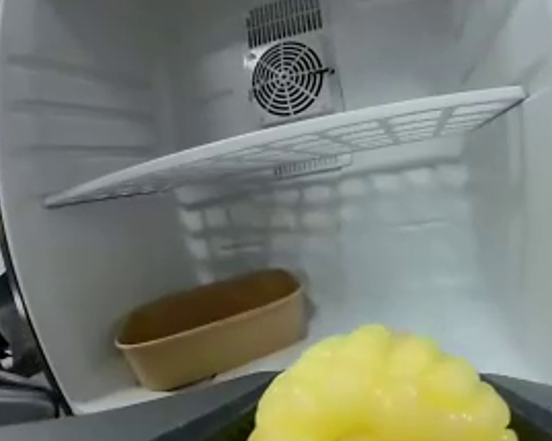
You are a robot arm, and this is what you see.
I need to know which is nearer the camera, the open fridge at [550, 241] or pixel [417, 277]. the open fridge at [550, 241]
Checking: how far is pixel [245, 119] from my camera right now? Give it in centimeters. 35.6 centimeters
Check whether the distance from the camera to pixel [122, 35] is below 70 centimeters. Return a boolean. true
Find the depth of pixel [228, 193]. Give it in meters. 0.386 meters
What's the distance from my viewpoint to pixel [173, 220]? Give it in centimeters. 40.3 centimeters
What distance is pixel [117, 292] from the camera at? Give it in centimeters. 32.0 centimeters
